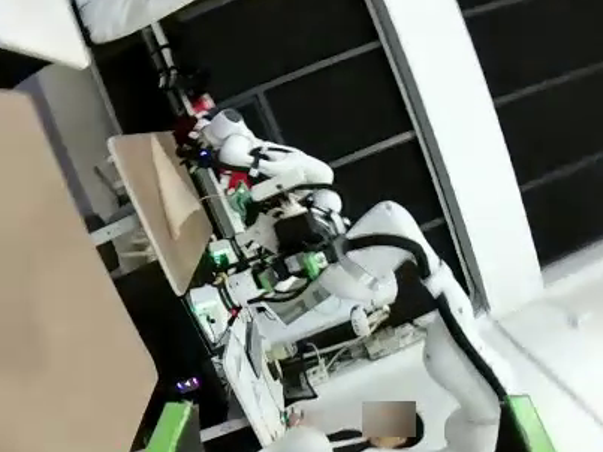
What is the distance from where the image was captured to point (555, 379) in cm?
347.7

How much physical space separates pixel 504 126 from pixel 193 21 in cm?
288.0

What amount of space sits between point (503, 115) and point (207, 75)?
258.3 cm

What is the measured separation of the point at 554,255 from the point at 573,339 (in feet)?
3.98

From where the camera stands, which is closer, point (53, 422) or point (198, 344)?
point (53, 422)

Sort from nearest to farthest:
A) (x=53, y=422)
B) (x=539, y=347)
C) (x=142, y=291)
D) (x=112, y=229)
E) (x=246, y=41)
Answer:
1. (x=53, y=422)
2. (x=112, y=229)
3. (x=142, y=291)
4. (x=539, y=347)
5. (x=246, y=41)

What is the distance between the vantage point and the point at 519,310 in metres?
4.57

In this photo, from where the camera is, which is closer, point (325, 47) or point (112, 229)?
point (112, 229)

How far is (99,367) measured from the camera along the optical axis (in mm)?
781

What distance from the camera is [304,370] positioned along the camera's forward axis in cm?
459.2

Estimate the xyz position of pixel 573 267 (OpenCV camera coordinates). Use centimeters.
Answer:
(260.6, 37.3, 474.1)

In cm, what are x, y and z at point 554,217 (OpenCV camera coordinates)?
(238.8, -10.1, 475.9)

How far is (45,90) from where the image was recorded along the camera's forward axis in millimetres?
3255

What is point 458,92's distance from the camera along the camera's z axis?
4.40 meters

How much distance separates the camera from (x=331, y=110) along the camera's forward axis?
453.8 cm

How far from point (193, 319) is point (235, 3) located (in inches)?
131.44

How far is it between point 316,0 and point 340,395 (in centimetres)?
340.1

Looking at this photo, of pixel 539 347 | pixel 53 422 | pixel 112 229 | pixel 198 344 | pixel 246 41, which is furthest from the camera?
pixel 246 41

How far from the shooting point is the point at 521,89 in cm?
452.6

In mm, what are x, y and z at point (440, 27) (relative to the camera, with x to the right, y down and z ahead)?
(1153, -1708, 4317)

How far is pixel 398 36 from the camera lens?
430.3 centimetres

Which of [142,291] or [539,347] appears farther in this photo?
[539,347]

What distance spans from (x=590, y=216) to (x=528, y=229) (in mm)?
785
